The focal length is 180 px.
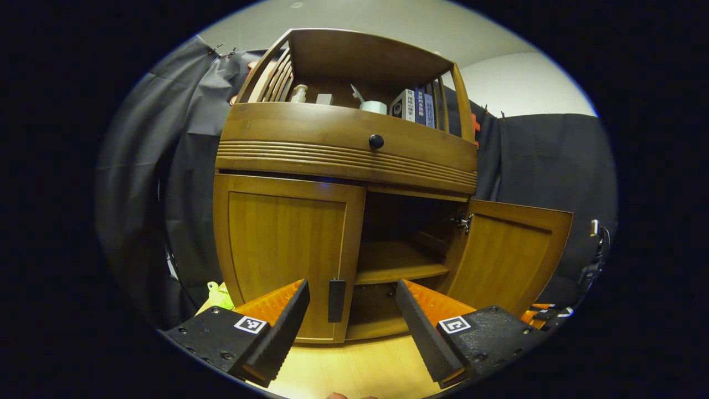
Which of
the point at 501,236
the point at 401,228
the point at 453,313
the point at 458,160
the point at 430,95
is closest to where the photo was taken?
the point at 453,313

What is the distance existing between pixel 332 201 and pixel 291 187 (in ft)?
0.252

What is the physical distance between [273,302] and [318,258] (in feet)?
0.748

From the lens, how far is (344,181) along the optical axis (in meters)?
0.306

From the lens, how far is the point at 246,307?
0.270ft

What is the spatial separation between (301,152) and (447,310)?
297 millimetres

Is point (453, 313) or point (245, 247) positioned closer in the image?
point (453, 313)

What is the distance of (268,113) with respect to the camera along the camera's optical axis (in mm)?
255

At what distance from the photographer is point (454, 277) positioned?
35.4cm

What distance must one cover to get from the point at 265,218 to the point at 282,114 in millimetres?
212

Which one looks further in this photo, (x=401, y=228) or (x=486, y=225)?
(x=401, y=228)

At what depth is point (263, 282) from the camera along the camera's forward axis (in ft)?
1.016

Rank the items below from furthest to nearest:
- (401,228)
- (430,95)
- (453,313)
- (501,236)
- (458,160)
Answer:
(401,228), (430,95), (458,160), (501,236), (453,313)

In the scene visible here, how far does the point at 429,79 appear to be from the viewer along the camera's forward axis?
51.5 cm

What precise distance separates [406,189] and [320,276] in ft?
0.852

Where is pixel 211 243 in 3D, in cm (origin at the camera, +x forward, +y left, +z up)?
(56.9, 61.9, -21.2)

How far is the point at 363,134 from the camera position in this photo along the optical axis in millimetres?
291

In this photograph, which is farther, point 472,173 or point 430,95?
point 430,95

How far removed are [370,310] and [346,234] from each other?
39.6cm

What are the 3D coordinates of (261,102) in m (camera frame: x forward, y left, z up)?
(0.249, 0.170, 0.206)

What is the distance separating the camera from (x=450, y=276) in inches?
14.59

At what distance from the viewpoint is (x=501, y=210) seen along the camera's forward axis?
0.830ft

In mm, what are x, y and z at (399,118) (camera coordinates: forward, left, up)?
(301, -88, 179)
